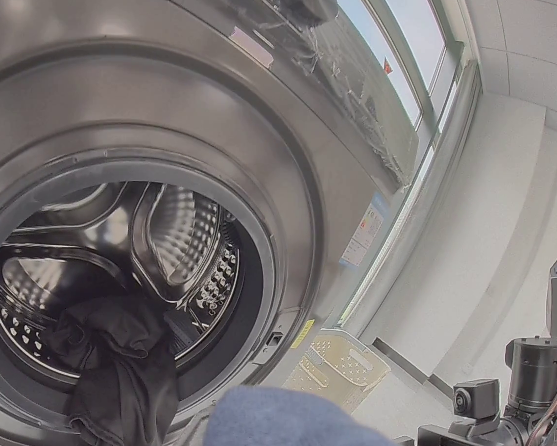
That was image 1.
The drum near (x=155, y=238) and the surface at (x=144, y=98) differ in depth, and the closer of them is the surface at (x=144, y=98).
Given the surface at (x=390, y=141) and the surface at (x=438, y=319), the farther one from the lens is the surface at (x=438, y=319).
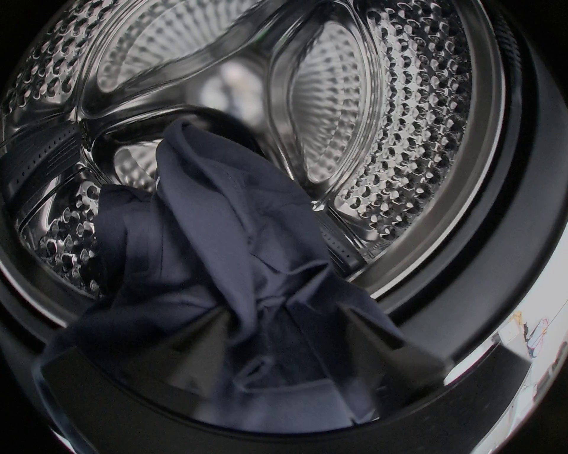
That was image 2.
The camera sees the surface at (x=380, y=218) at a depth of 22.1cm.
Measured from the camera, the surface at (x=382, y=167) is 22.7cm away.
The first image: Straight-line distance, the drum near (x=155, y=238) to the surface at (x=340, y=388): 58.1cm.
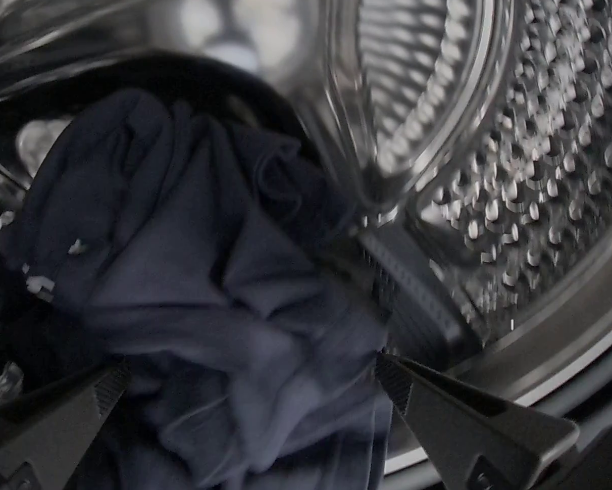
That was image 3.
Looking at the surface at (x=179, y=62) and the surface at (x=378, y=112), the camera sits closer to the surface at (x=179, y=62).
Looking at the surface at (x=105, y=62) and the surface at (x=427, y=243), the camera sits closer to the surface at (x=105, y=62).
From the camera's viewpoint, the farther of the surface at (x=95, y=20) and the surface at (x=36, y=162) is the surface at (x=36, y=162).
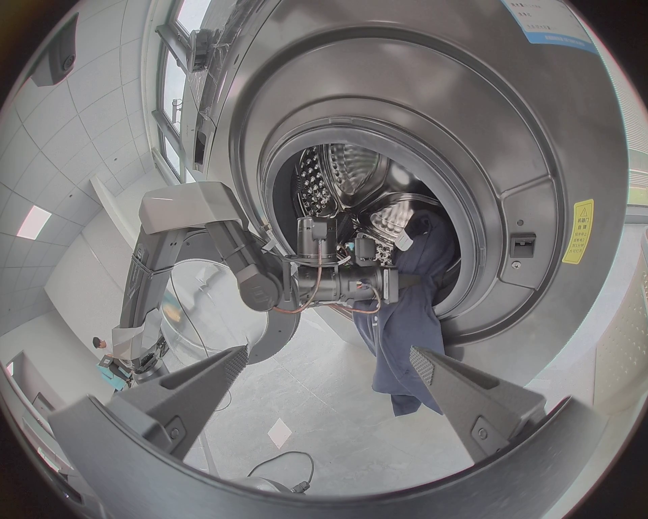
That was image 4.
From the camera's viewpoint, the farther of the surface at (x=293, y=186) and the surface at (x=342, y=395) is the surface at (x=342, y=395).
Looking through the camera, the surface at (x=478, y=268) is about 13.0cm away.
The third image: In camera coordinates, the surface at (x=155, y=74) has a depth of 12.6cm.
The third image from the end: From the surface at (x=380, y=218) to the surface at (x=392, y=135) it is 14.7cm.
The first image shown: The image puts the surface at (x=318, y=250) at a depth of 31.2cm.
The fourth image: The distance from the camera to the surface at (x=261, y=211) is 31.8cm.
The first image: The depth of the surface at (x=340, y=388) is 56.3cm.
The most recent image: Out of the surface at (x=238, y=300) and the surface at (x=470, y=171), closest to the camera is the surface at (x=470, y=171).
